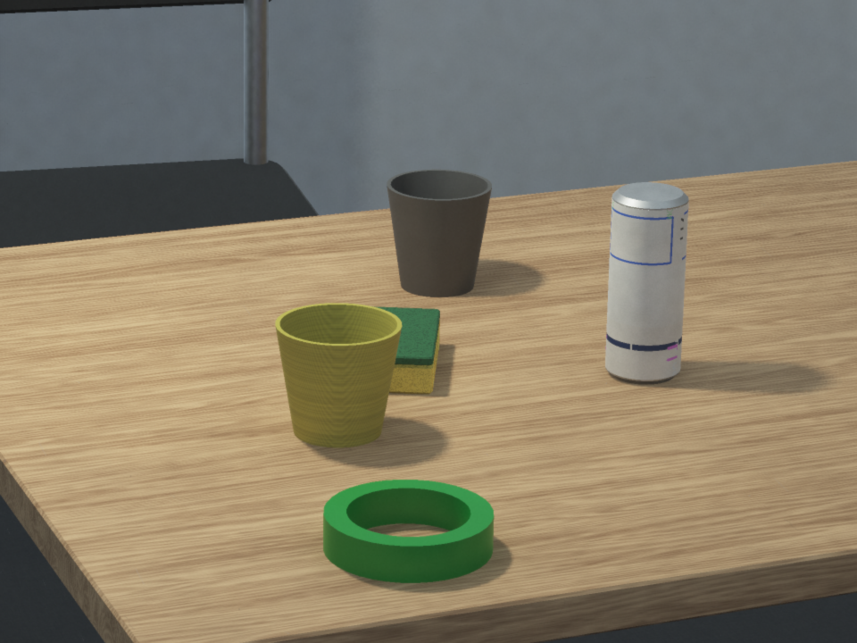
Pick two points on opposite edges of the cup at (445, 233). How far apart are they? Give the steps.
True span ≈ 6.7 cm
Opposite edges: (394, 233), (483, 233)
Span in the image = 483 − 394 = 89 px
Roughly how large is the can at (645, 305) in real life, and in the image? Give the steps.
True span ≈ 14.1 cm
Opposite edges: (642, 384), (651, 182)
Span in the image = √((651 − 642)² + (384 − 182)²) = 202 px
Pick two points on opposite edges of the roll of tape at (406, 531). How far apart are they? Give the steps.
True span ≈ 10.2 cm
Opposite edges: (323, 531), (493, 531)
Span in the image = 493 − 323 = 170 px
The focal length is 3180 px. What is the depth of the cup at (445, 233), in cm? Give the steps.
Distance from the camera = focal length × true span ÷ span in the image = 3180 × 6.7 ÷ 89 = 239.4 cm
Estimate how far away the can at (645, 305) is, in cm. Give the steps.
Distance from the camera = focal length × true span ÷ span in the image = 3180 × 14.1 ÷ 202 = 222.0 cm
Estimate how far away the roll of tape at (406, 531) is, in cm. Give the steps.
Distance from the camera = focal length × true span ÷ span in the image = 3180 × 10.2 ÷ 170 = 190.8 cm
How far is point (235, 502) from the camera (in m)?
2.011
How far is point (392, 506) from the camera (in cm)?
197.9
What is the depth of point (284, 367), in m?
2.100
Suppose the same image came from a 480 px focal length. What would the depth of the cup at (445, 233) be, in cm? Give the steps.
Distance from the camera = focal length × true span ÷ span in the image = 480 × 6.7 ÷ 89 = 36.1 cm
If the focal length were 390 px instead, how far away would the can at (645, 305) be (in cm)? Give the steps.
Distance from the camera = focal length × true span ÷ span in the image = 390 × 14.1 ÷ 202 = 27.2 cm
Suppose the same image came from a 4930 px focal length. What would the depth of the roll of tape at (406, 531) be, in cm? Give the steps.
Distance from the camera = focal length × true span ÷ span in the image = 4930 × 10.2 ÷ 170 = 295.8 cm
